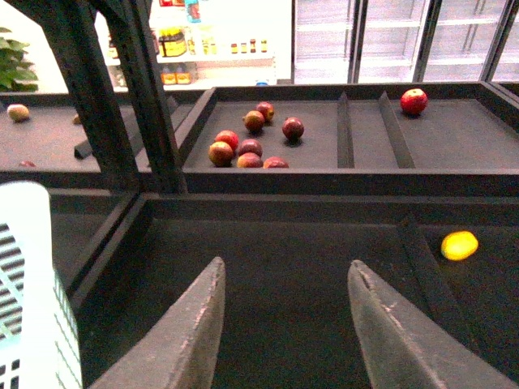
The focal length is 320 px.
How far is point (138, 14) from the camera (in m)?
0.64
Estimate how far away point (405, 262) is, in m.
0.71
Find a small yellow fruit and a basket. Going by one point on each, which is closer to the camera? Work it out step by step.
Small yellow fruit: pixel (460, 245), depth ≈ 69.0 cm
Basket: pixel (38, 330), depth ≈ 21.1 cm
Compare the depths: 21.1 < 69.0
Closer: basket
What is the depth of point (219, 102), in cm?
157.5
